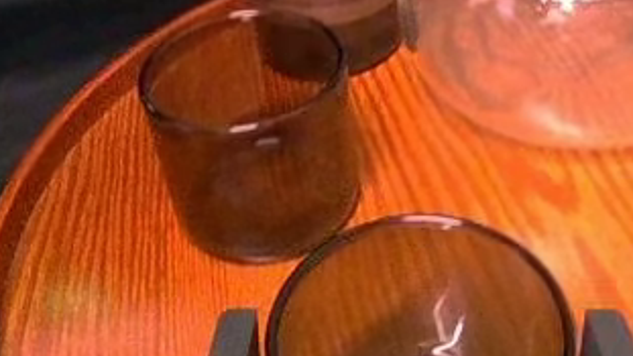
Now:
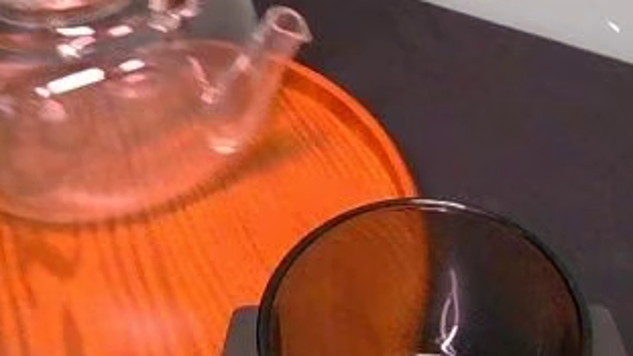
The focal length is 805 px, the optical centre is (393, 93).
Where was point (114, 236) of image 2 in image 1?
[608, 171]
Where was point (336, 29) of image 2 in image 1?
out of view
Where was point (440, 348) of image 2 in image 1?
out of view
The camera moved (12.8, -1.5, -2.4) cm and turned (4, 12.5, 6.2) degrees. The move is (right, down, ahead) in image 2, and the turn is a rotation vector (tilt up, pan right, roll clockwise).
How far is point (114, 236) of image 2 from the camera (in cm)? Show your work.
In image 1: (608, 171)
Lens distortion: small
Corrected for the turn = (608, 171) rotated by (-4, -12.5, -6.2) degrees = (439, 211)
Disparity in x = 439 − 114 = 325 px
Pixels from centre = 439 − 393 = 46 px
Depth = (focal length × move right − pixels from centre × move ahead) / disparity = (805 × 12.8 − 46 × (-2.4)) / 325 = (10304 − (-110.4)) / 325 = 10414.4 / 325 = 32.0 cm
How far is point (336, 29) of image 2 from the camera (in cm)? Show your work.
In image 1: out of view, so can't triangulate
Estimated depth ≈ 47.6 cm
